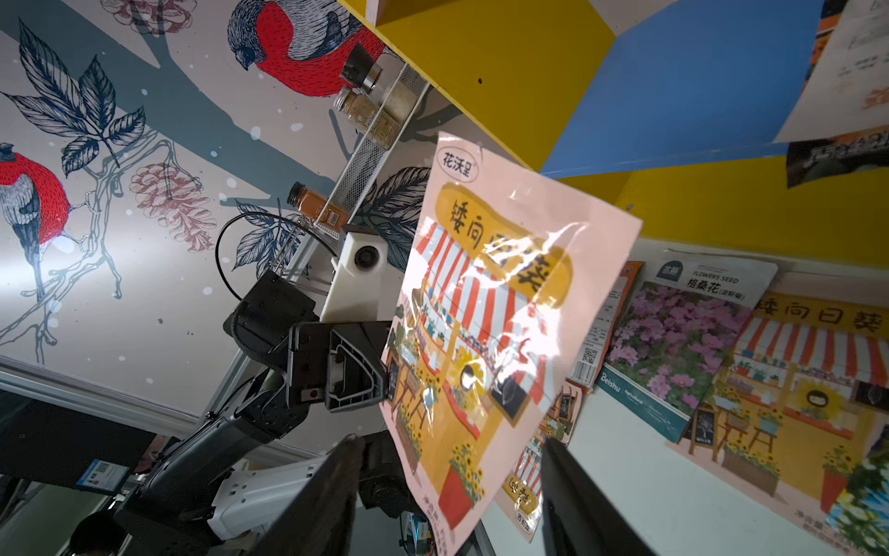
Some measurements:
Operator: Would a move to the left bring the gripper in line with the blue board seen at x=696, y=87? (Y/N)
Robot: N
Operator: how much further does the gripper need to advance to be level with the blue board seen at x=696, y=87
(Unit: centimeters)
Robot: 23.7 cm
